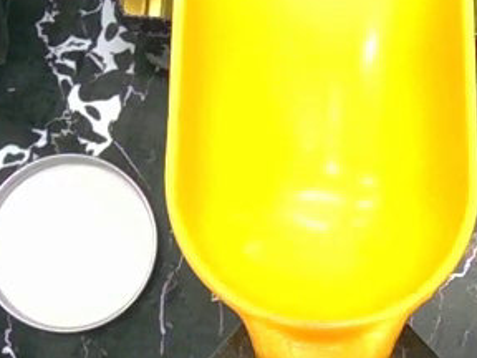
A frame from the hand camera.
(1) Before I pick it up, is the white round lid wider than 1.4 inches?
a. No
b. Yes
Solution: b.
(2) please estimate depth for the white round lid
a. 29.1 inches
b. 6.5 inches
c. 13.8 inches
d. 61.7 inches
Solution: c.
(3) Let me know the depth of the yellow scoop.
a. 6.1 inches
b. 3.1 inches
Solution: a.
